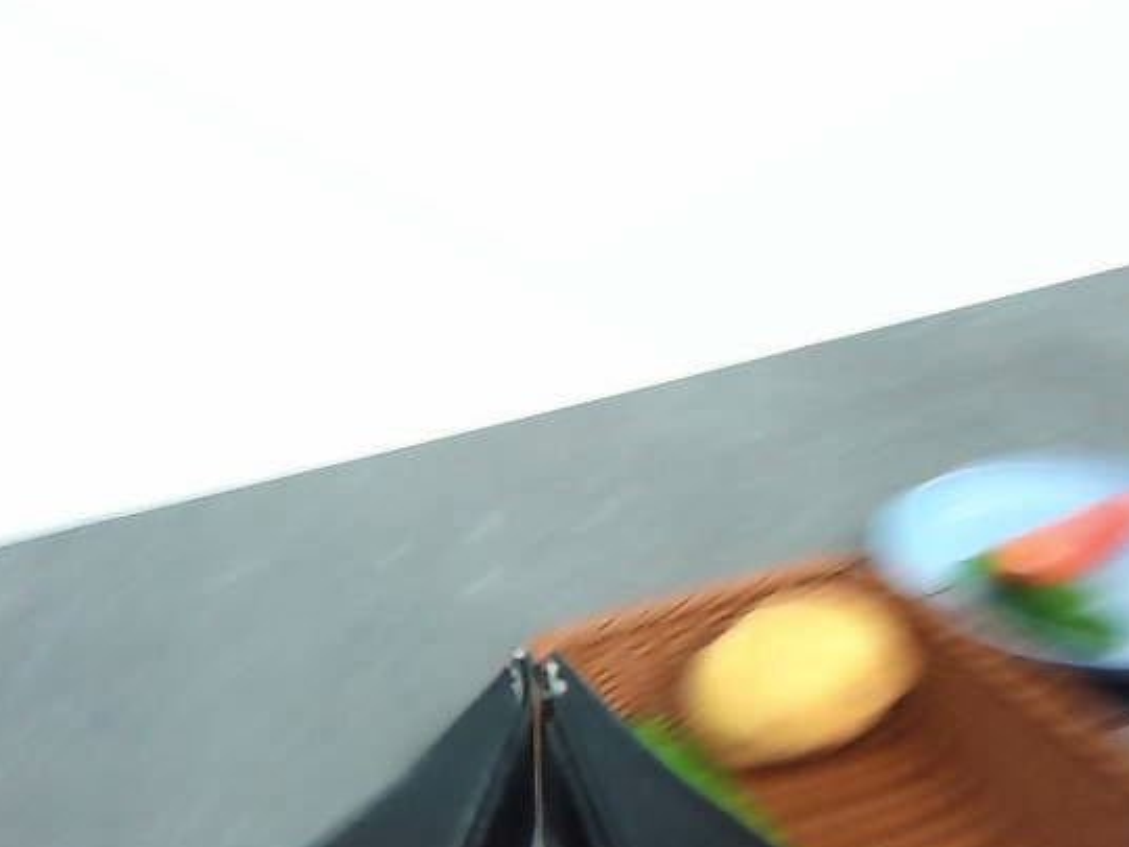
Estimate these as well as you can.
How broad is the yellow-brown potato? Approx. 64 millimeters.
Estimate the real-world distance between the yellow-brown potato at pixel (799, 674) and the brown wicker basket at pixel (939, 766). Approx. 73 millimeters.
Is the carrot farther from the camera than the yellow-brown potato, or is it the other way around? The carrot.
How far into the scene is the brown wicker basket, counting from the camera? Approx. 391 millimeters.
